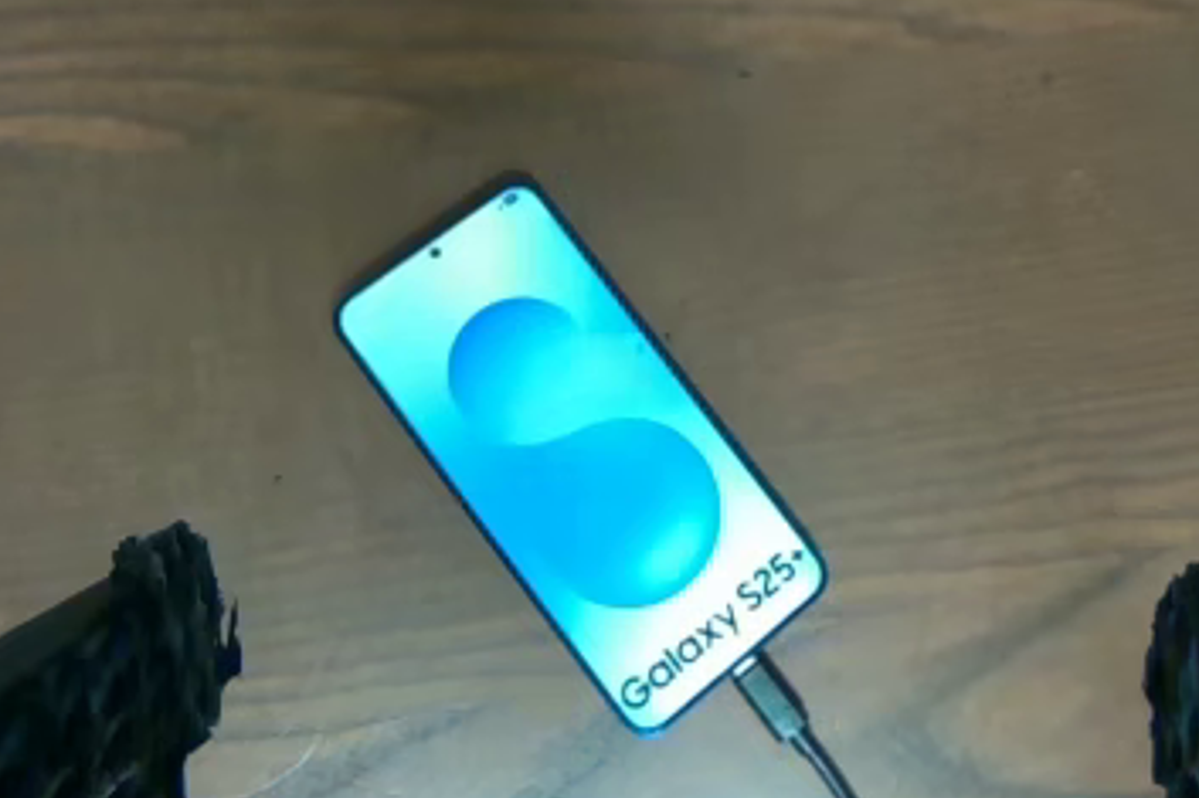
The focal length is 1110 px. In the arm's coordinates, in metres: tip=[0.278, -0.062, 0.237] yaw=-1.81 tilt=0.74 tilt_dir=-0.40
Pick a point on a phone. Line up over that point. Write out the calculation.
Phone: pixel (653, 545)
Going straight down, the gripper lands at: (561, 566)
Offset right in the picture: about 0.026 m
Offset up in the picture: about 0.006 m
Picture right, in the arm's axes = (cos(yaw), sin(yaw)) = (cos(-1.81), sin(-1.81)) = (-0.237, -0.972)
Picture up, in the arm's axes = (-sin(yaw), cos(yaw)) = (0.972, -0.237)
Move = offset right * picture right + offset up * picture up = 0.026 * (-0.237, -0.972) + 0.006 * (0.972, -0.237) = (0.000, -0.027) m
Target = tip + move = (0.278, -0.062) + (0.000, -0.027) = (0.278, -0.089) m
Length of the move = sqrt(0.000^2 + (-0.027)^2) = 0.027 m
Lined up before moving (within 0.02 m)? 0.027 >= 0.02, so no
